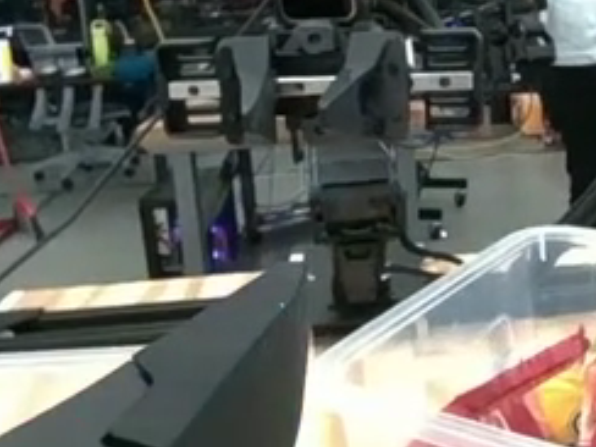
**Question:** What's the z-distance of the spot at x=28, y=308 from the camera?
A) 878mm
B) 1713mm
**Answer:** A) 878mm

**Question:** How much larger is the depth of the spot at x=570, y=1 than that of the spot at x=245, y=72?
A) 758mm
B) 1630mm
**Answer:** B) 1630mm

**Question:** Please tell me the depth of the spot at x=84, y=135 as seen from the camera.
A) 29116mm
B) 16200mm
C) 5015mm
D) 9014mm
**Answer:** C) 5015mm

